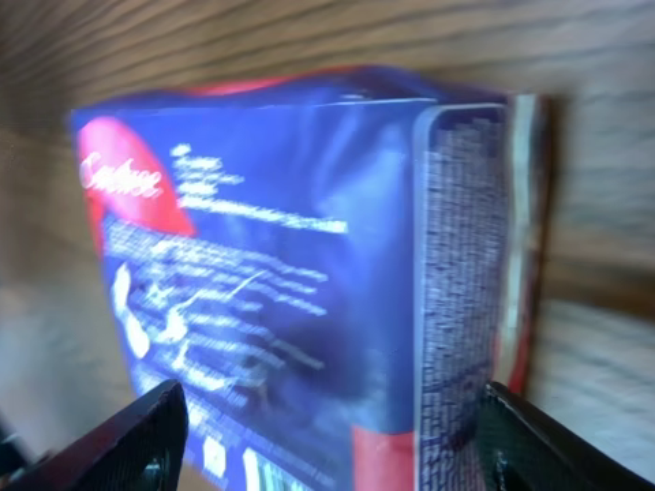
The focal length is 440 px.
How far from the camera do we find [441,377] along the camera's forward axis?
0.275 feet

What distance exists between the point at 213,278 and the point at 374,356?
0.044 m

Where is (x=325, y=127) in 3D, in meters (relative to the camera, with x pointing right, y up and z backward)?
(0.000, 0.020, -0.076)

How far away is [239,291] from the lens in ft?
0.330

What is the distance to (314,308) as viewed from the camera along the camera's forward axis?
8.8 cm

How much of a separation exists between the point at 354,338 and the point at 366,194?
0.028m

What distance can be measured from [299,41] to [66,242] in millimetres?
246

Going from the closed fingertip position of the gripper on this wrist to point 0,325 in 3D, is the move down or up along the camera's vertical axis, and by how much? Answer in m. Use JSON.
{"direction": "down", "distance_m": 0.053}

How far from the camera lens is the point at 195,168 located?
98 mm

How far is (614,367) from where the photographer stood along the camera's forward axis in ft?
0.351

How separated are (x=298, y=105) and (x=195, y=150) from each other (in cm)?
3.0

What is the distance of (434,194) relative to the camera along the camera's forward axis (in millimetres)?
74

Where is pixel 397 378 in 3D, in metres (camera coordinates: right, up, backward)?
(0.013, -0.025, -0.082)

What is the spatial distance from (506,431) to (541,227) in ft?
0.171

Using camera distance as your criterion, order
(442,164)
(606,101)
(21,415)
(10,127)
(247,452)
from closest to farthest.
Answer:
(442,164), (606,101), (247,452), (10,127), (21,415)

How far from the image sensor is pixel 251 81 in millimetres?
159

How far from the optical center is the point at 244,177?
0.293 ft

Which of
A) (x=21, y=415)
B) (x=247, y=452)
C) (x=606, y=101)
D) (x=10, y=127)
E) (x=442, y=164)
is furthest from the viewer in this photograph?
(x=21, y=415)

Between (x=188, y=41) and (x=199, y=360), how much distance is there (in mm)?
126

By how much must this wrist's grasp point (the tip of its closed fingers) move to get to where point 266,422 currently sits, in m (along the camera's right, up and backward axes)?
(-0.015, -0.009, -0.013)

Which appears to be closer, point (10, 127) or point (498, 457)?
point (498, 457)

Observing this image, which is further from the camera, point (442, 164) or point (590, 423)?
point (590, 423)

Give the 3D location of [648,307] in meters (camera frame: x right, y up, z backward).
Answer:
(0.073, -0.014, -0.100)

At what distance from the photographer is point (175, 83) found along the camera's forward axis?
0.186 metres

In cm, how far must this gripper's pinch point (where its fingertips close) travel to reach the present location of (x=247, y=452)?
3.7

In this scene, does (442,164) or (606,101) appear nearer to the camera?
(442,164)

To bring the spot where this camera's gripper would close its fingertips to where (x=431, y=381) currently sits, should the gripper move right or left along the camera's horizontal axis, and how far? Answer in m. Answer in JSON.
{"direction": "right", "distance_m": 0.019}
